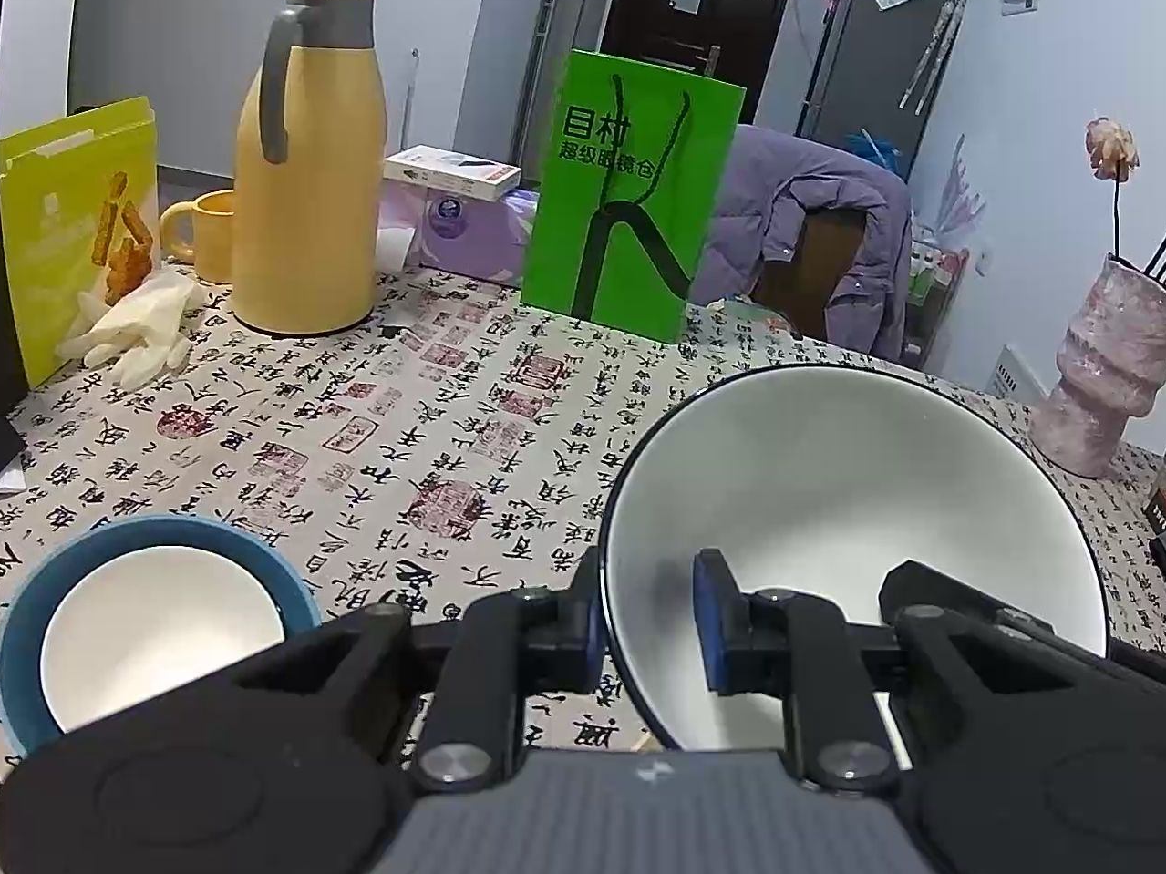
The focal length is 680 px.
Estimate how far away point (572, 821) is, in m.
0.05
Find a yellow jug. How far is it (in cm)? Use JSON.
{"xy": [313, 120], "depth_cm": 46.9}
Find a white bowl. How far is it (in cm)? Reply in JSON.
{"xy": [156, 618], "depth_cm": 23.0}
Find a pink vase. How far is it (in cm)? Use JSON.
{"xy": [1123, 338], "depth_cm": 62.0}
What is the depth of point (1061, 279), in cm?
147.3
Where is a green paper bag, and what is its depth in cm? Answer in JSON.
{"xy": [642, 137], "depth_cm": 64.0}
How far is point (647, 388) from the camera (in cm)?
63.0
